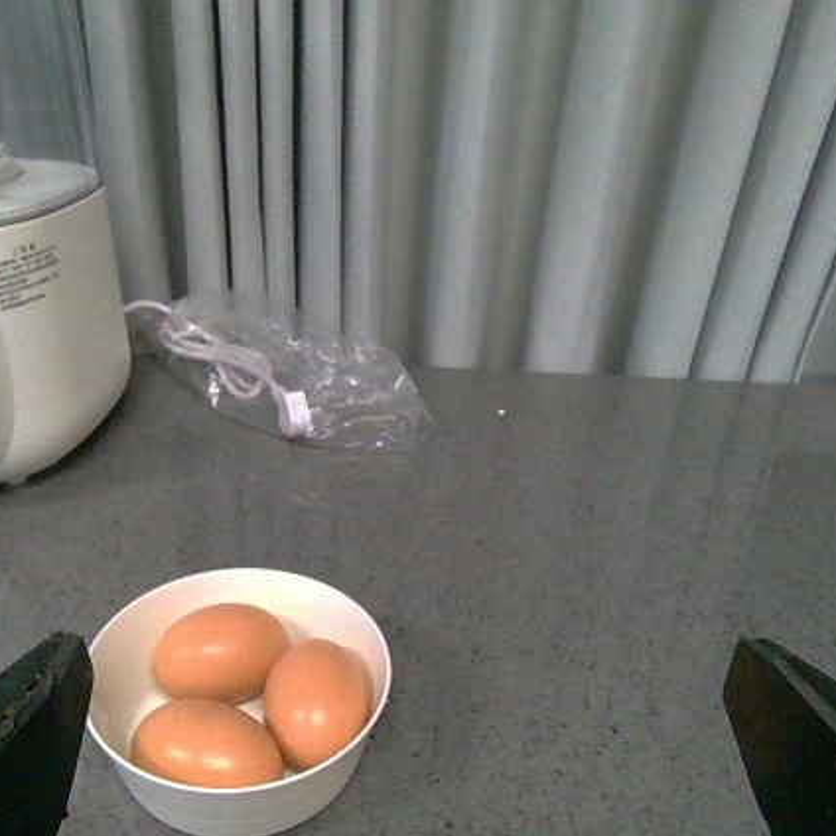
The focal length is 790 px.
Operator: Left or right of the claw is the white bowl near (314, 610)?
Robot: Left
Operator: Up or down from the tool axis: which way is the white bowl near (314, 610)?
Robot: Down
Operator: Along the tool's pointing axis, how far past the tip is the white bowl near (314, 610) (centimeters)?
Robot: Around 19.6 cm
